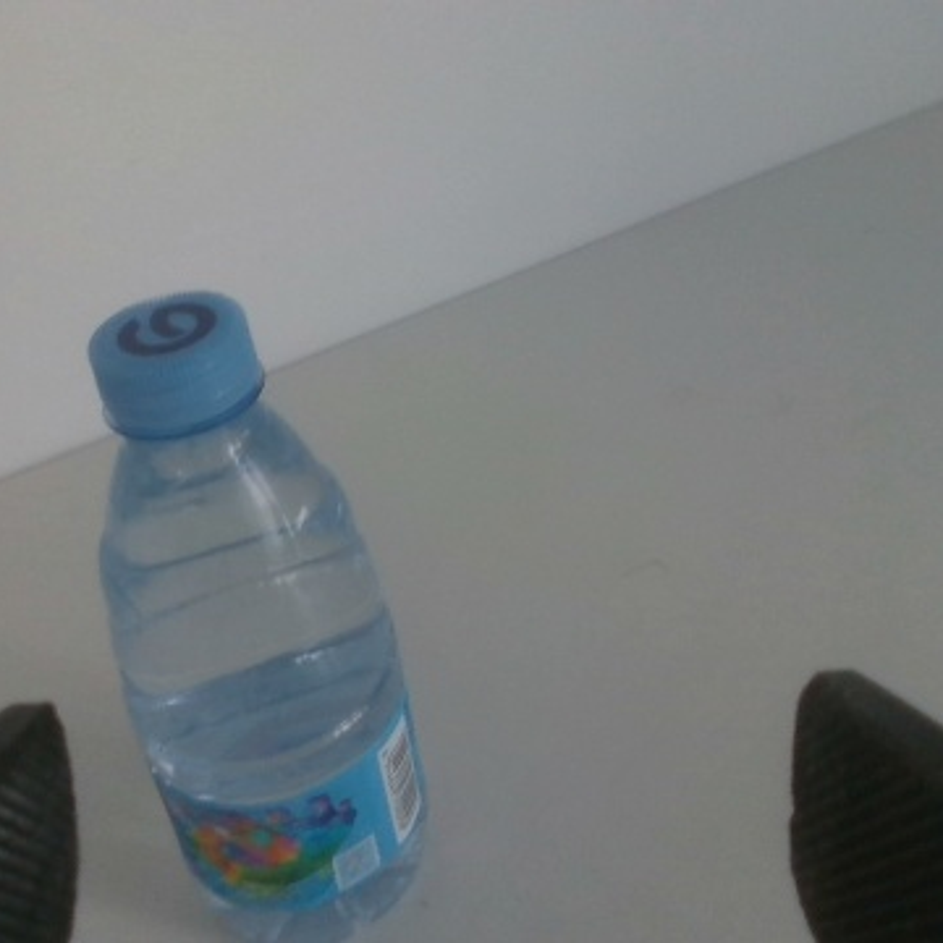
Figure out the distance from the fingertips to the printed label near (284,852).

18 centimetres

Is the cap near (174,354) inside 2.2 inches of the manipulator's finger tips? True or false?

false

